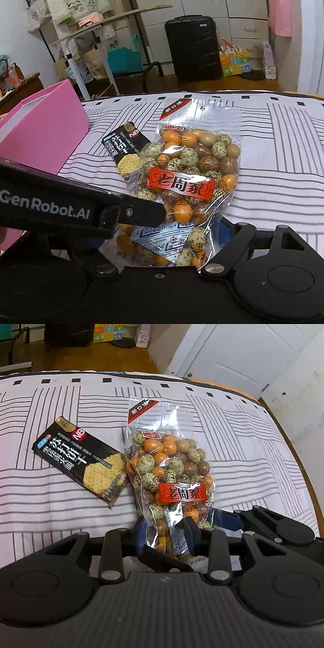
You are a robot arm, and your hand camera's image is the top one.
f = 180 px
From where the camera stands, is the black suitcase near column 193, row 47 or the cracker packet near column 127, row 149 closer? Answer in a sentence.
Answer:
The cracker packet sits closer.
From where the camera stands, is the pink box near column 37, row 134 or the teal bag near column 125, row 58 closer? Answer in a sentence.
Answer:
The pink box sits closer.
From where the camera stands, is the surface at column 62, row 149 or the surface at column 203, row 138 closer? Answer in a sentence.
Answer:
The surface at column 203, row 138 sits closer.
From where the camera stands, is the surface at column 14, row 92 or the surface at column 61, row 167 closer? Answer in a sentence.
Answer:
The surface at column 61, row 167 sits closer.
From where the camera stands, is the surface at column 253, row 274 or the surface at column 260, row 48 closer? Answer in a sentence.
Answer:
The surface at column 253, row 274 sits closer.
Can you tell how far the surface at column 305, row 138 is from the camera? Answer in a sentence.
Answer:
That's 7.9 inches.
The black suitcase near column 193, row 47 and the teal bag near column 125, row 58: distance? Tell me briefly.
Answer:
Roughly 20.2 inches in a straight line.
